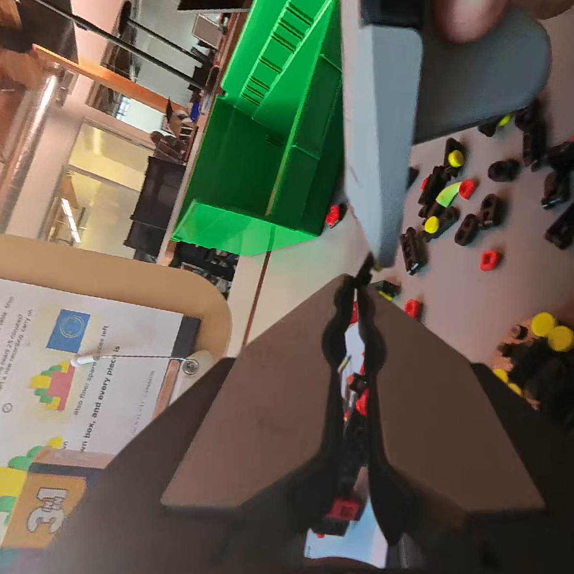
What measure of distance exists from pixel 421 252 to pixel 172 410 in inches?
6.16

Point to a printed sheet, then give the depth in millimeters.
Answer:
(8, 413), 326 millimeters

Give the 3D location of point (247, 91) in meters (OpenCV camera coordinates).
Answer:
(-0.040, -0.244, 0.552)

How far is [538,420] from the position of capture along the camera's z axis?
0.228 feet

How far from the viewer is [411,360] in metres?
0.090

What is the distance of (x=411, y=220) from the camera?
0.731 feet

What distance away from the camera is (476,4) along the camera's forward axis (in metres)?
0.094

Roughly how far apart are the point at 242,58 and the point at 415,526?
1.716 feet

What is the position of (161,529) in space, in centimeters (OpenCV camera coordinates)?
(-1.8, 3.7, 6.3)

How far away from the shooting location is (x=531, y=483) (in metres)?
0.059

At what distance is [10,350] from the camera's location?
1.121 ft

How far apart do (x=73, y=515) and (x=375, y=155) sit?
103 mm

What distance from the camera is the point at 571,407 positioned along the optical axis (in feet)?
0.321

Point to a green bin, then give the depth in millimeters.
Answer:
[277,112], 561 millimeters

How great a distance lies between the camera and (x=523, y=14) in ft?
0.342
